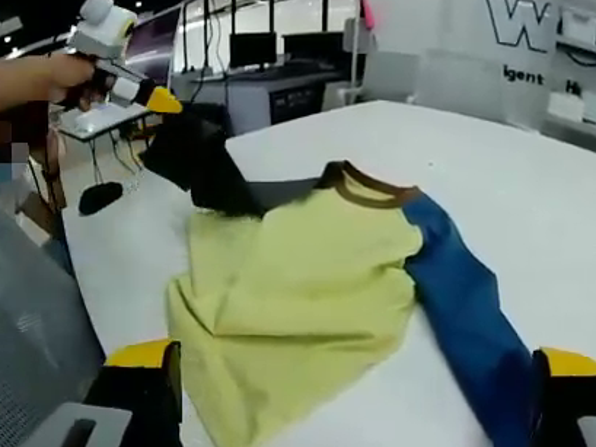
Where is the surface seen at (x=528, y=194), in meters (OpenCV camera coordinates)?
(0.401, -0.048, 0.430)

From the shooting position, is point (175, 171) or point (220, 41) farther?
point (220, 41)

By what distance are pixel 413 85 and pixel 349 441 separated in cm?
251.4

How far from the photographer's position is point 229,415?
18.8 centimetres

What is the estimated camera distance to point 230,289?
0.937ft

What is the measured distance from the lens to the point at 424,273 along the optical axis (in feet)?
0.918

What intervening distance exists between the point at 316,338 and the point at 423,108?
105.9cm

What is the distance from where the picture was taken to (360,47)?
2368 mm

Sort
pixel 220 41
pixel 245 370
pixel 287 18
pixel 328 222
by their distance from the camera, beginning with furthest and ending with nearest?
1. pixel 220 41
2. pixel 287 18
3. pixel 328 222
4. pixel 245 370

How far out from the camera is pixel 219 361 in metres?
0.228

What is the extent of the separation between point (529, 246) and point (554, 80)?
2.436 meters

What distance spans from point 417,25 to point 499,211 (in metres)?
2.401

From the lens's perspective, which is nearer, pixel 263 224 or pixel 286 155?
pixel 263 224

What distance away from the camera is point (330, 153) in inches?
24.67

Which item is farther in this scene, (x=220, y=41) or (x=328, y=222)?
(x=220, y=41)

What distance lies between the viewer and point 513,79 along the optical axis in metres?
1.872

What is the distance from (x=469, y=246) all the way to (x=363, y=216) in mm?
145

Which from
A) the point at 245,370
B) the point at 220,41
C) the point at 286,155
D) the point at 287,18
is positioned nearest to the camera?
the point at 245,370

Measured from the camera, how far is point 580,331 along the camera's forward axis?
0.191 meters

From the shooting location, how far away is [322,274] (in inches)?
11.65

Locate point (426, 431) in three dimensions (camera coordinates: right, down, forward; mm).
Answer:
(81, 146, 163)

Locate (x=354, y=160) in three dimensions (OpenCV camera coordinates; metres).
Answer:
(0.109, -0.122, 0.583)

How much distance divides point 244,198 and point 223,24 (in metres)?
5.685
